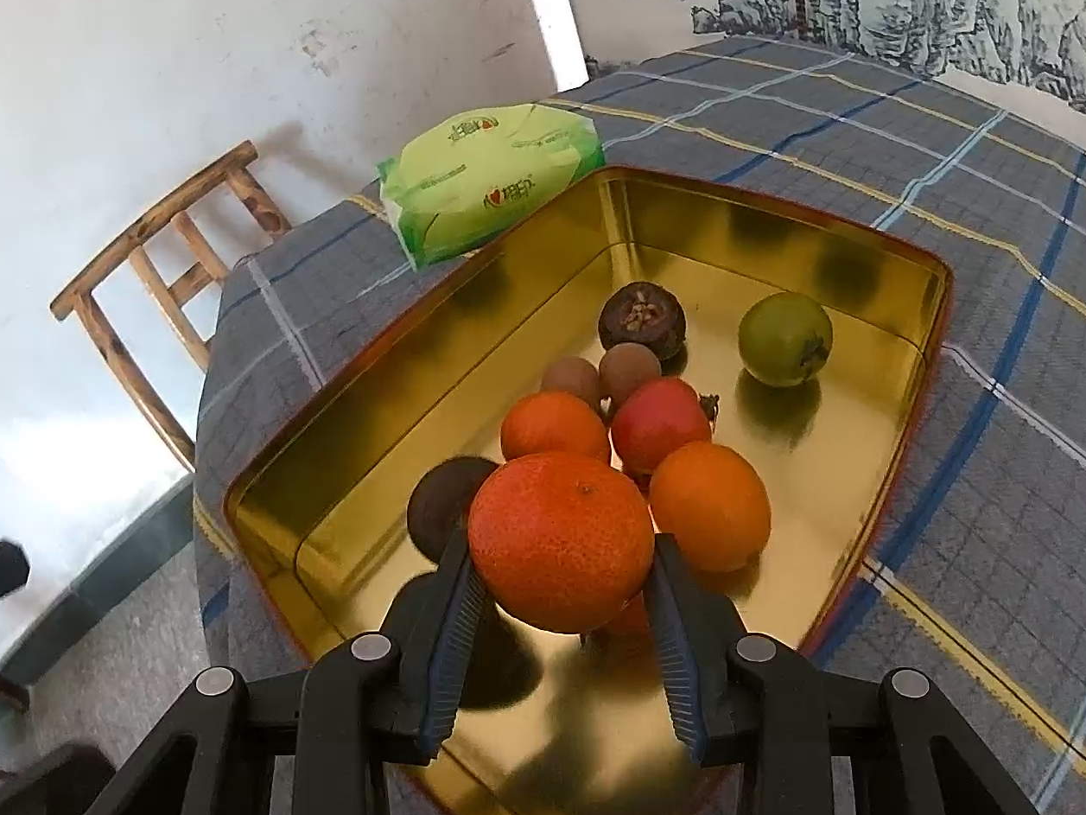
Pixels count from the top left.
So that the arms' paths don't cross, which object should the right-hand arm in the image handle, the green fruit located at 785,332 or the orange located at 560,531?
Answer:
the green fruit
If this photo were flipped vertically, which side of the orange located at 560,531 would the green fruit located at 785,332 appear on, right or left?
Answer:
right
